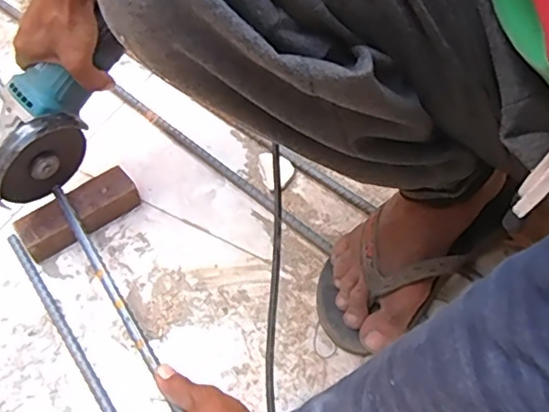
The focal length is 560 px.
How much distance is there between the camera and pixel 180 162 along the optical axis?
0.654 metres

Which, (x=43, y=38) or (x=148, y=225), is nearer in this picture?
(x=43, y=38)

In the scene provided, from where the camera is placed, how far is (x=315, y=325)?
0.539 metres

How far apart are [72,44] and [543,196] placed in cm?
39.3

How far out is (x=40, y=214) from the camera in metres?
0.572

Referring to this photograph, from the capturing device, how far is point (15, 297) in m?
0.552

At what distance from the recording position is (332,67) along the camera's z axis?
0.270 meters

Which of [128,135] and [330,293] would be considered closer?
[330,293]

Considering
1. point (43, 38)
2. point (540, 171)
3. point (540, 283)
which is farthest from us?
point (43, 38)

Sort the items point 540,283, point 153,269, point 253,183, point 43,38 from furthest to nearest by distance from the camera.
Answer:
point 253,183 → point 153,269 → point 43,38 → point 540,283

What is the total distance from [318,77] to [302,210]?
14.08 inches

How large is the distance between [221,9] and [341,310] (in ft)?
1.155

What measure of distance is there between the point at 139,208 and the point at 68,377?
0.191m

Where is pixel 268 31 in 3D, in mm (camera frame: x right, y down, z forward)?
(-3, -82, 261)

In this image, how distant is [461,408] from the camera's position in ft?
0.791

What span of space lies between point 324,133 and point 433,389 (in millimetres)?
151

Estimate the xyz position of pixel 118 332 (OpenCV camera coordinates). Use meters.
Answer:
(-0.149, 0.120, 0.531)

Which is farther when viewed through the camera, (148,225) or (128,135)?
(128,135)

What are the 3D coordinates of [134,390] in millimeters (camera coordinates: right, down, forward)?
(-126, 164, 501)

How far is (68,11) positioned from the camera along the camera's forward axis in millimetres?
467

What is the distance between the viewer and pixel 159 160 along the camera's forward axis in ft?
2.163

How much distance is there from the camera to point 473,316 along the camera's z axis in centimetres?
25.6
